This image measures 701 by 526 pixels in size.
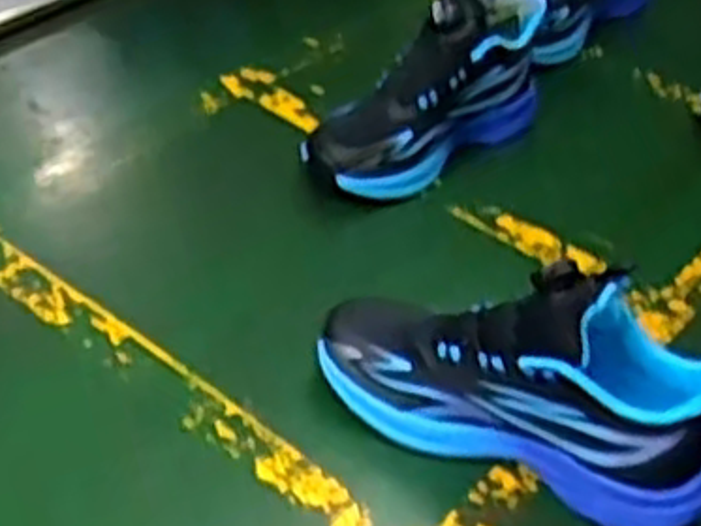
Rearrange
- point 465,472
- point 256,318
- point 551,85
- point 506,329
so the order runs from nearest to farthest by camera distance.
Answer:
point 506,329, point 465,472, point 256,318, point 551,85

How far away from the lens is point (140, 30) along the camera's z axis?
3.805 ft

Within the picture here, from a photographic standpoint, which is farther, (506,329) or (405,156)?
(405,156)

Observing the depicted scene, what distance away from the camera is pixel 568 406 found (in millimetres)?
684

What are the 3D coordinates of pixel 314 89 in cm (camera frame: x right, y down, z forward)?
(-3.3, -15.9, 109.1)

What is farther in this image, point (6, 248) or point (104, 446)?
point (6, 248)

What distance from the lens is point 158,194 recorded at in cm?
98.9

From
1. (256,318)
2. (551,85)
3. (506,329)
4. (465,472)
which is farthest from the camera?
(551,85)

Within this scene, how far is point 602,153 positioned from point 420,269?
1.309 ft

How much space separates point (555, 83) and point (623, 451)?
654 mm

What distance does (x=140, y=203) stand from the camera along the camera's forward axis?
0.985m

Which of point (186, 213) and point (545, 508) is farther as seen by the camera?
point (186, 213)

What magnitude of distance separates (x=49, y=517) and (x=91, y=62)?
0.536 m

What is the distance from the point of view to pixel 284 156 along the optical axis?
0.998 metres

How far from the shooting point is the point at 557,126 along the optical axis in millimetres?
1285

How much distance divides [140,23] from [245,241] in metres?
0.311

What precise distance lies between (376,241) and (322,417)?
0.157 m

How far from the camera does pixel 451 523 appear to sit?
717 millimetres

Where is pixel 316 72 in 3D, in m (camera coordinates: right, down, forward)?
(-0.032, -0.181, 1.127)

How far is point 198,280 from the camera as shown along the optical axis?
963 millimetres

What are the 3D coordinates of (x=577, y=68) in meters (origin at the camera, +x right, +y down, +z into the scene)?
(0.240, -0.205, 1.251)

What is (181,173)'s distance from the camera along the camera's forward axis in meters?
0.997

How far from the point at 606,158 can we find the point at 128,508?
72.9cm
